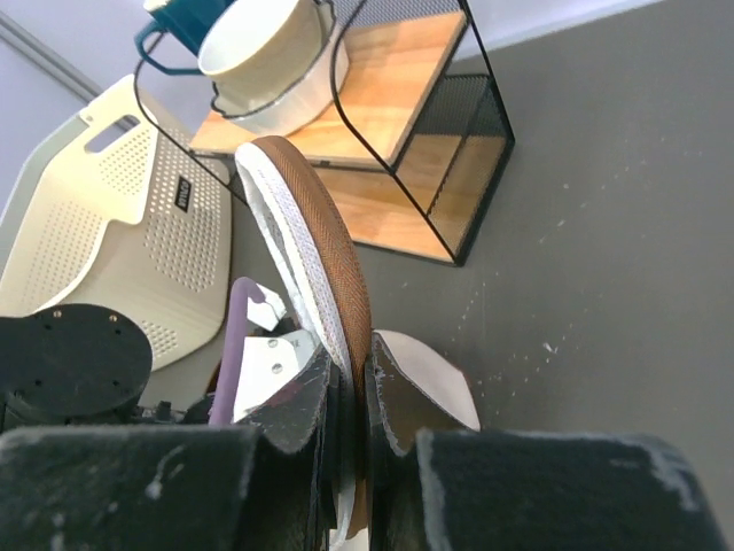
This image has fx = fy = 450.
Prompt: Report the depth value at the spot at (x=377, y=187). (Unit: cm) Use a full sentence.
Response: From where the picture was taken, the spot at (x=377, y=187) is about 54.6 centimetres away.

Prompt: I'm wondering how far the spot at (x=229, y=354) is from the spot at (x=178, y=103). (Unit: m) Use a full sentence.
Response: The distance of the spot at (x=178, y=103) from the spot at (x=229, y=354) is about 0.780 metres.

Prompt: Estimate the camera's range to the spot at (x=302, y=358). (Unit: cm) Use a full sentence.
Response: The z-distance from the camera to the spot at (x=302, y=358) is 22.9 centimetres.

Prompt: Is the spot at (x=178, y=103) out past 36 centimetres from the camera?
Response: yes

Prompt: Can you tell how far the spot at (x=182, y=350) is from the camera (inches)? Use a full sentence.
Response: From the lens, the spot at (x=182, y=350) is about 23.1 inches away.

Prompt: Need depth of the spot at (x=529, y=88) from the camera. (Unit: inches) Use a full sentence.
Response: The spot at (x=529, y=88) appears at a camera distance of 20.4 inches.

